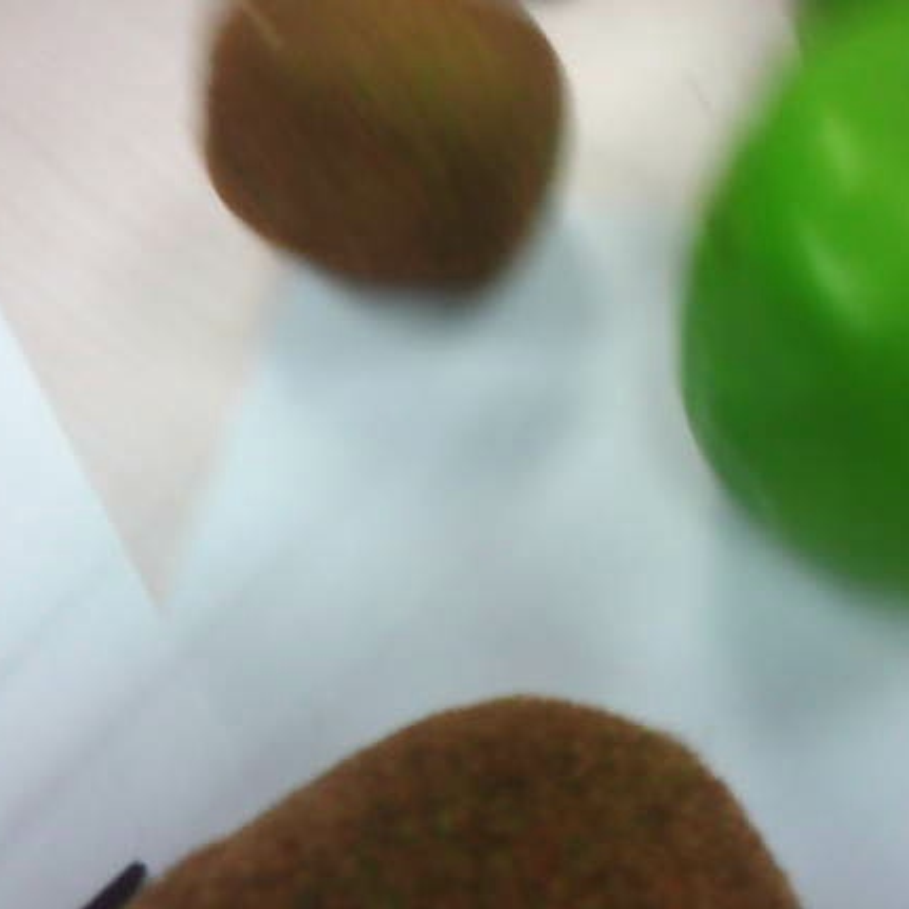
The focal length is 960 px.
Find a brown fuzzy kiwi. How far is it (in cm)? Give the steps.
Pixel: (382, 136)
Opposite edges: (205, 144), (557, 144)
Size in pixels = 557 - 205 = 352 px
Actual size ≈ 6.6 cm
Depth = focal length × actual size / size in pixels = 960 × 6.6 / 352 = 18.0 cm
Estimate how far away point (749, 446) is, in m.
0.13
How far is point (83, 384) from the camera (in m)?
0.21
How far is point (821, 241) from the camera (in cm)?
11.2
